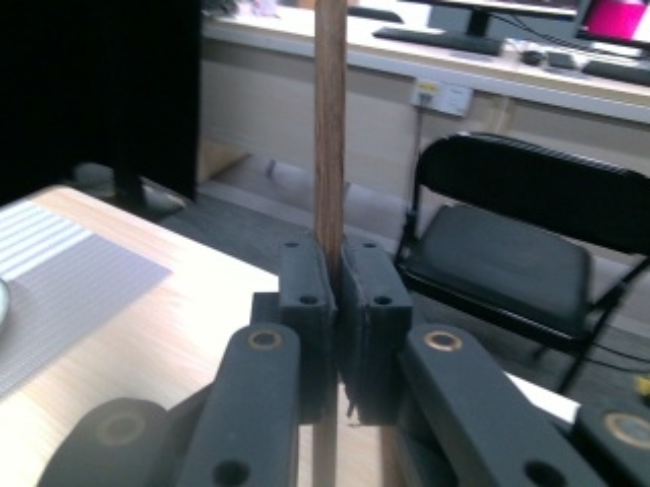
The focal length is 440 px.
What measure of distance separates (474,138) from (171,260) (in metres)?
0.543

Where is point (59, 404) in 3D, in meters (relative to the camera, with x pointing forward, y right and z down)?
(0.379, -0.241, 0.147)

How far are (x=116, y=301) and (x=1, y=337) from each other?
0.391 feet

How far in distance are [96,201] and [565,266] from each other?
99.9 cm

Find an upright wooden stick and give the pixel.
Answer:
(330, 122)

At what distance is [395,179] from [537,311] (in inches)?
31.50

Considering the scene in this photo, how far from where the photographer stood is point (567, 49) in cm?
148.8

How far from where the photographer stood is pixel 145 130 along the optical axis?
1.570 m

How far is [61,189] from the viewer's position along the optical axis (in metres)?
0.678

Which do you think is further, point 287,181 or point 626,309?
point 287,181

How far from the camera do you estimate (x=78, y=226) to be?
602mm

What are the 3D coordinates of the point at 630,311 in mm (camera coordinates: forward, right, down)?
(1590, 1038, 232)

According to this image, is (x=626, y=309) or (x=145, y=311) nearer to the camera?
(x=145, y=311)

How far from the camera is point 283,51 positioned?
1539mm

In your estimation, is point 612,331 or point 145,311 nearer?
point 145,311

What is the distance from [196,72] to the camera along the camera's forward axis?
4.426 ft

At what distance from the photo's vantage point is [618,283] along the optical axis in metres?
0.879

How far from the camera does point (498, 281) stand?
986 millimetres
